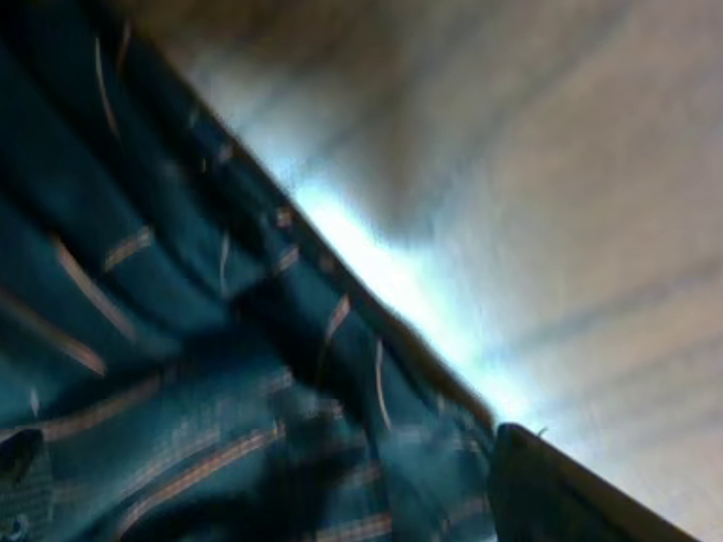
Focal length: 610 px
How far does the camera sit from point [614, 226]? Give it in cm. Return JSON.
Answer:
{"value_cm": 12.7}
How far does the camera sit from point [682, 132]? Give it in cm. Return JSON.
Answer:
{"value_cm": 11.9}
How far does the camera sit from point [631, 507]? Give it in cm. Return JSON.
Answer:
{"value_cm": 7.4}
